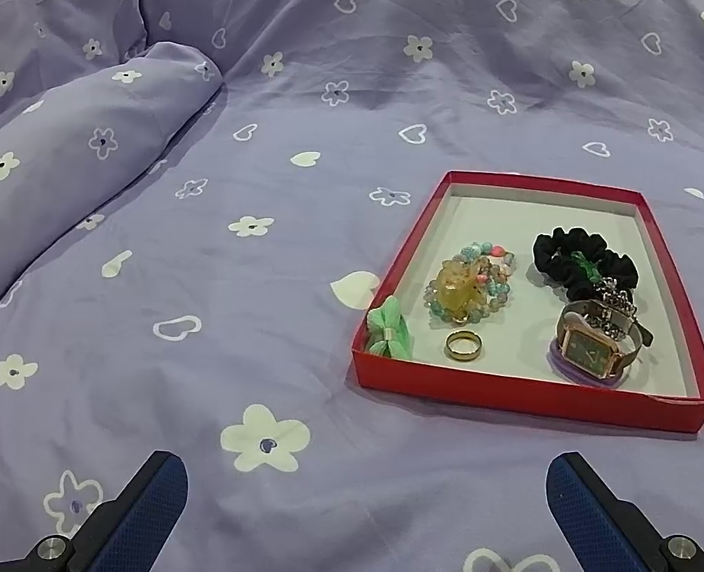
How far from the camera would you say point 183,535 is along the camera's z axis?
0.550ft

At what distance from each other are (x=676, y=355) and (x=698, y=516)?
13.2 centimetres

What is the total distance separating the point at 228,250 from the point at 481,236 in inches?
8.93

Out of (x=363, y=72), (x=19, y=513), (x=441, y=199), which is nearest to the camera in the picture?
(x=19, y=513)

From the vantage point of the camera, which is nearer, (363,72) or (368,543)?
(368,543)

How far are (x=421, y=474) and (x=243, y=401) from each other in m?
0.11

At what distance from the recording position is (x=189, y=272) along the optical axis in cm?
35.8

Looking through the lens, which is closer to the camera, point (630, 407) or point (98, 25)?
point (630, 407)

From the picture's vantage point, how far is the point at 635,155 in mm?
455

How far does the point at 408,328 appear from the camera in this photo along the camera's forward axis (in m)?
0.29

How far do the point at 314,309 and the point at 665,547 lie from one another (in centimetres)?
26.6

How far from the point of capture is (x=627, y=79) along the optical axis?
496 millimetres

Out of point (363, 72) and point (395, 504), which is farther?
point (363, 72)

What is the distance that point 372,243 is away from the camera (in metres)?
0.37

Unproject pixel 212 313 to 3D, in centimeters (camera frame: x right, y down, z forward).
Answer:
(-10.4, 1.9, 30.9)

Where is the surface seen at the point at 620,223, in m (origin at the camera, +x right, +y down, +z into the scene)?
(0.267, -0.070, 0.371)

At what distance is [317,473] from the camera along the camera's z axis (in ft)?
0.61

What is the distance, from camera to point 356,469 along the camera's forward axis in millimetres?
189

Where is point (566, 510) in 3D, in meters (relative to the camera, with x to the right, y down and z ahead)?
(0.054, 0.054, 0.087)

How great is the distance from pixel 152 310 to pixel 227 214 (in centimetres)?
15.4

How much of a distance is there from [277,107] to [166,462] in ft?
2.03

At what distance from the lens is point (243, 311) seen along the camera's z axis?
0.31m

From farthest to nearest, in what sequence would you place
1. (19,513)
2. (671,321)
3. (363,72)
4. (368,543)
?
(363,72) > (671,321) > (19,513) > (368,543)
